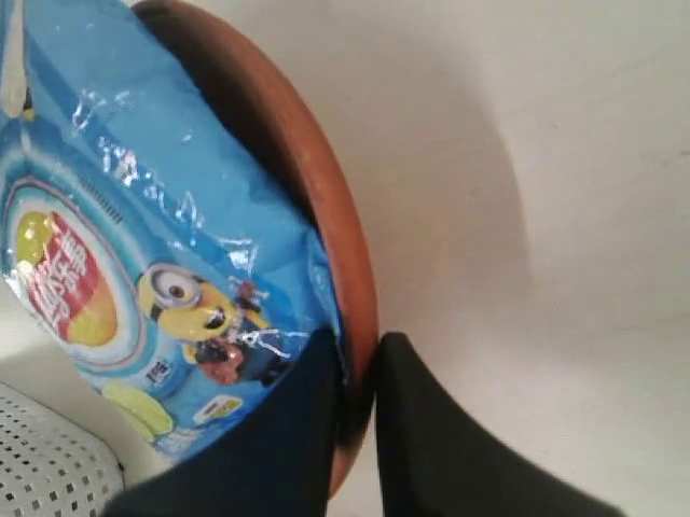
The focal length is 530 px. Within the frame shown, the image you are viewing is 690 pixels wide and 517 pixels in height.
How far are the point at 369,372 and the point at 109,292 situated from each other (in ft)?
0.221

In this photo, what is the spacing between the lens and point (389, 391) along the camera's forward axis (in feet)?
0.300

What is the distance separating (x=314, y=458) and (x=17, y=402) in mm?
317

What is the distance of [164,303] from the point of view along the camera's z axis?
0.124 meters

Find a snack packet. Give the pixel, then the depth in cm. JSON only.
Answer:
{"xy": [139, 217], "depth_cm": 11.7}

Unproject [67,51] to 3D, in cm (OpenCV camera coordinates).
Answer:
(-5.7, -3.9, 11.2)

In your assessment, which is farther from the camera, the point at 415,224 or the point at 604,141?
the point at 415,224

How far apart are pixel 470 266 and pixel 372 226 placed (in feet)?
0.103

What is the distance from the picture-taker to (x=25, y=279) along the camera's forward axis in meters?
0.143

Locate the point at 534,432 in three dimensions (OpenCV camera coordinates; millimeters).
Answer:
(49, 50, 137)

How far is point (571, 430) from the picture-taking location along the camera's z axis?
13.1cm

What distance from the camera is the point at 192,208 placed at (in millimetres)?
111

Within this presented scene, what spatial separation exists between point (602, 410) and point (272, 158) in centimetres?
9.7

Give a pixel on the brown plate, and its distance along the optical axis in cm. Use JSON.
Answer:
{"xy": [336, 243], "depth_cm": 10.4}

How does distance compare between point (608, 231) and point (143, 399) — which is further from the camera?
point (143, 399)

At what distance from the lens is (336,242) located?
104 mm

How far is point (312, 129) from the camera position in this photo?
0.108 meters

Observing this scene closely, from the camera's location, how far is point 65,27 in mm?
112
